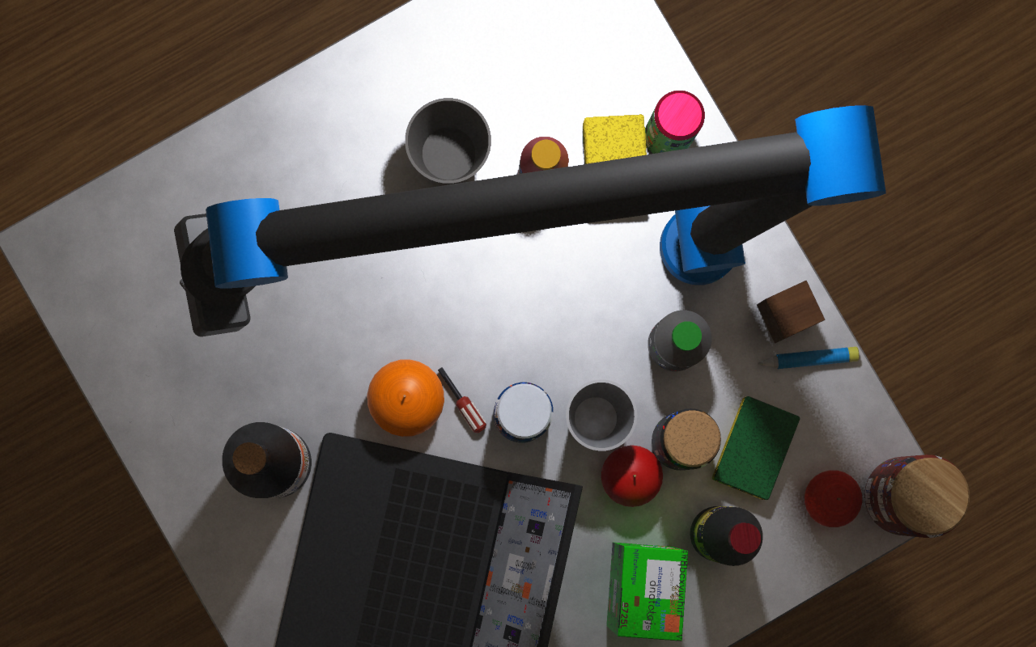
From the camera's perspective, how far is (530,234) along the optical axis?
7.672 feet

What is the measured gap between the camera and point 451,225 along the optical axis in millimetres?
1835

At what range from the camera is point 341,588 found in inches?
90.21

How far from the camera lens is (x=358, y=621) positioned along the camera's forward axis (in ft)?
7.51

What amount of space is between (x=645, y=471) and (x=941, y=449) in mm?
1089

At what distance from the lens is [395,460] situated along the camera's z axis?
7.557 ft

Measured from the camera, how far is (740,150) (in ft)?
5.78

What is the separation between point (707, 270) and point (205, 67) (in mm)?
1247

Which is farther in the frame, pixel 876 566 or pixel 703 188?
pixel 876 566

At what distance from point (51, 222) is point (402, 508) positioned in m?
0.49

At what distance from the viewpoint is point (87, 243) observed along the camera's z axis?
7.629 feet

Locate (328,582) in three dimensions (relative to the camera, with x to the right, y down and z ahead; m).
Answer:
(-0.203, 0.278, 2.291)

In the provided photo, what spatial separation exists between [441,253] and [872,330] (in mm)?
1101

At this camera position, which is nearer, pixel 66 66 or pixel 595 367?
pixel 595 367

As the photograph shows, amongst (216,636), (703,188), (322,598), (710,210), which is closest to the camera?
(703,188)

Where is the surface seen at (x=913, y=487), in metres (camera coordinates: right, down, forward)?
(0.403, 0.167, 2.181)

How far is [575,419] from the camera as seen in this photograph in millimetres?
2320
